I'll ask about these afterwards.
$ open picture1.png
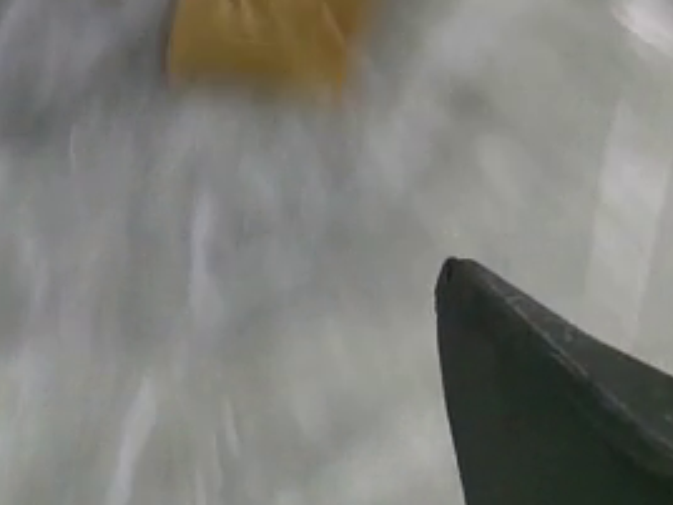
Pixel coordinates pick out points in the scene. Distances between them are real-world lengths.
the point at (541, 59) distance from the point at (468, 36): 0.02 meters
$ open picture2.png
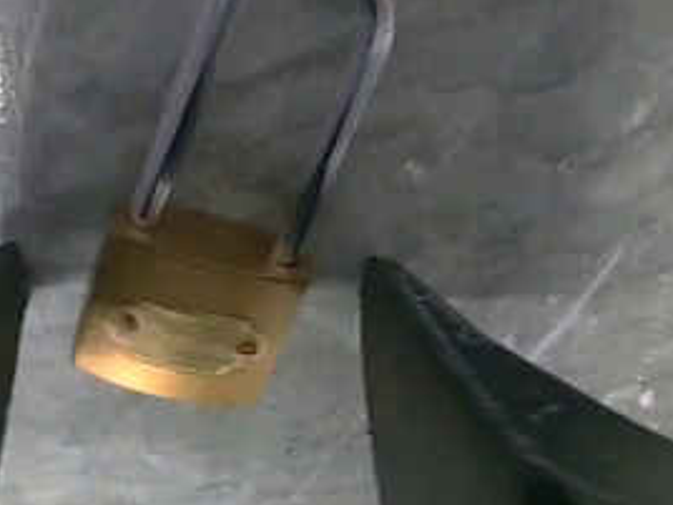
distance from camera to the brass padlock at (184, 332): 0.14 meters
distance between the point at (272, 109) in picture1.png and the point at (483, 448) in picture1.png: 0.10 meters
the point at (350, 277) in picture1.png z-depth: 0.23 meters
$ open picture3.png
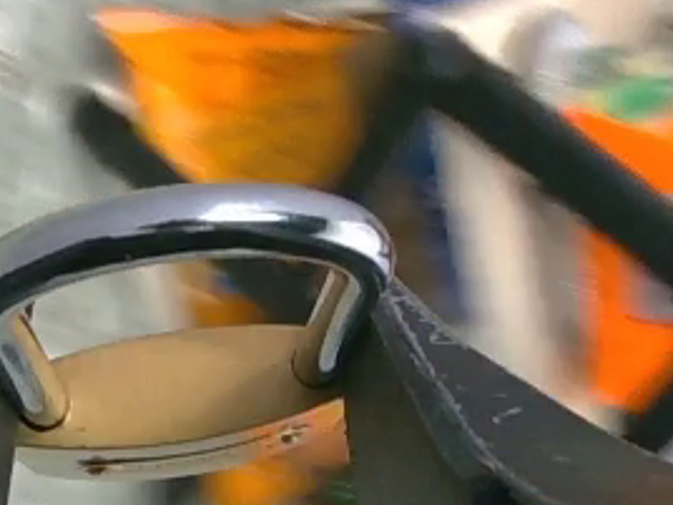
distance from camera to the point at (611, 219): 0.37 meters
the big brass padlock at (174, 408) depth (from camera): 0.15 meters
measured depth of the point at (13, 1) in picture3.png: 0.48 meters
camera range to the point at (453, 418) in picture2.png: 0.09 meters
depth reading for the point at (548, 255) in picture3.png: 0.43 meters
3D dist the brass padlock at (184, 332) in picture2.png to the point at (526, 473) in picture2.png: 0.08 meters
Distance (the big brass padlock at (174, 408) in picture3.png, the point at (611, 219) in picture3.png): 0.26 meters
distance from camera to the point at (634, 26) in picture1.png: 0.23 meters
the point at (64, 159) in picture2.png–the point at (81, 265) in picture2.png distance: 0.02 meters
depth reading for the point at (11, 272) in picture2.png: 0.14 meters
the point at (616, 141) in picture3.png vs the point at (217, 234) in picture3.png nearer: the point at (217, 234) in picture3.png
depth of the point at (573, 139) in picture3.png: 0.37 meters
